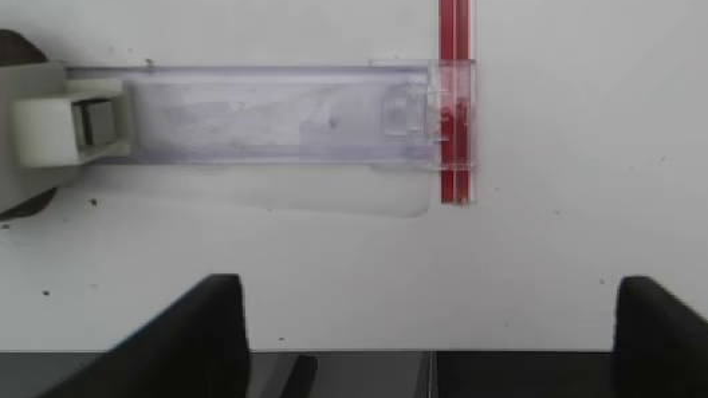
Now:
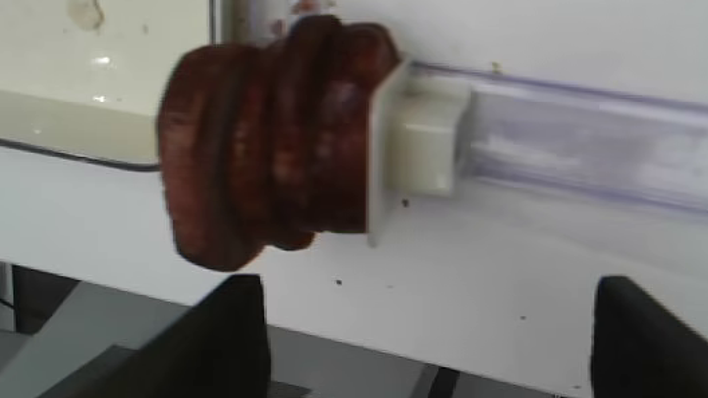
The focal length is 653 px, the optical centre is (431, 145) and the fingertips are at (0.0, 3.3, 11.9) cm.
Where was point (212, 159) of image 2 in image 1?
out of view
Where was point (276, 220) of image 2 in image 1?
out of view
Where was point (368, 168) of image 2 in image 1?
out of view
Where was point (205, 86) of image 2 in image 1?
out of view
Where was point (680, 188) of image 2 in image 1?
[319, 139]
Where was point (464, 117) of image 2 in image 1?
[105, 102]
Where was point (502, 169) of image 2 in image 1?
[170, 151]
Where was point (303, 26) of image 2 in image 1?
out of view
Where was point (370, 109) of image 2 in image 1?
out of view
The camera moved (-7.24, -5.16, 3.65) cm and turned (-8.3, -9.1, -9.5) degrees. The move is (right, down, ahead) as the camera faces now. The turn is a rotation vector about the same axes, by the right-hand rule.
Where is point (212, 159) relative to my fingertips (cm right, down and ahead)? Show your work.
In image 1: out of view, so can't triangulate
Depth ≈ 15.1 cm
Right of the camera = (x - centre x) * depth / focal length = (212 - 431) * 15.1 / 653 = -5.1 cm
Down from the camera = (y - centre y) * depth / focal length = (159 - 145) * 15.1 / 653 = 0.3 cm
Offset = (right, down, depth) - fingertips = (-5.1, 0.3, 15.1) - (0.0, 3.3, 11.9) = (-5.1, -3.0, 3.2) cm
Between the fingers? no
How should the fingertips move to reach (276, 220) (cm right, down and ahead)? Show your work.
In image 1: out of view, so can't triangulate
Depth ≈ 16.2 cm
Right of the camera = (x - centre x) * depth / focal length = (276 - 431) * 16.2 / 653 = -3.8 cm
Down from the camera = (y - centre y) * depth / focal length = (220 - 145) * 16.2 / 653 = 1.9 cm
Offset = (right, down, depth) - fingertips = (-3.8, 1.9, 16.2) - (0.0, 3.3, 11.9) = (-3.8, -1.4, 4.3) cm
Between the fingers? no
